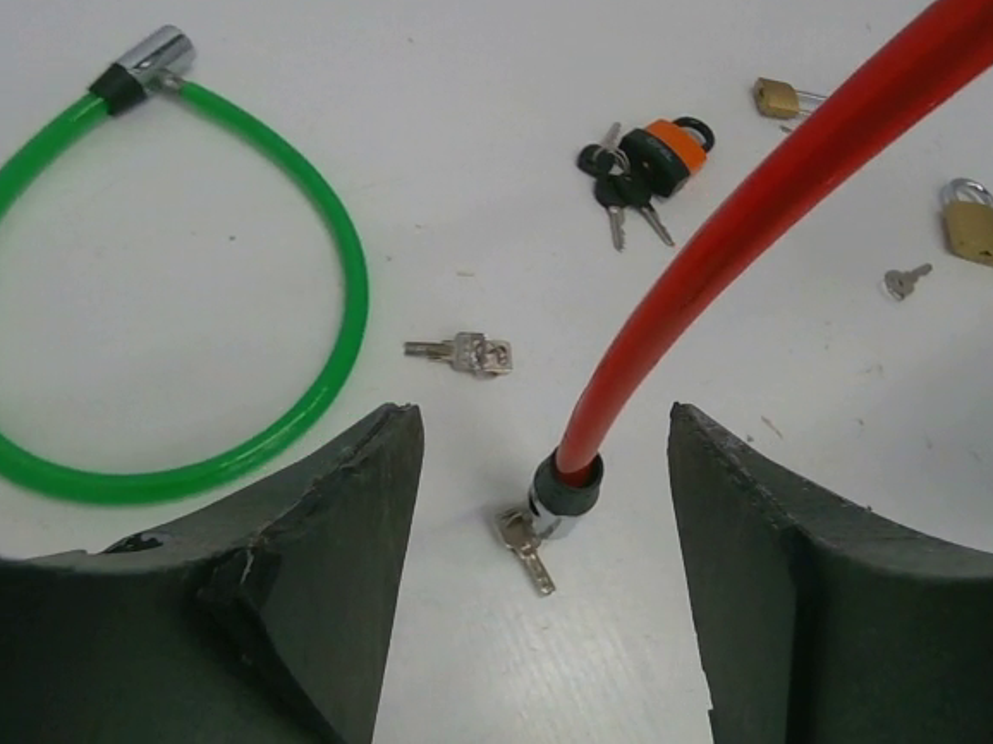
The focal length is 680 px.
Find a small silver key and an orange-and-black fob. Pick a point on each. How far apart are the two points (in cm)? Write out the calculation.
Small silver key: at (516, 524), depth ≈ 29.8 cm
Orange-and-black fob: at (669, 150), depth ≈ 40.6 cm
Difference across the image ≈ 21.5 cm
Depth difference = 40.6 − 29.8 = 10.8 cm
Distance = √(difference across the image² + depth difference²) = √(21.5² + 10.8²) = 24.1 cm
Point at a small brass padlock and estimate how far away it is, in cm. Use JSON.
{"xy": [981, 237], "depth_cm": 45.2}
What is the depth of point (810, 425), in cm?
36.4
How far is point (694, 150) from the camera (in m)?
0.418
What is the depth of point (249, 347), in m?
0.313
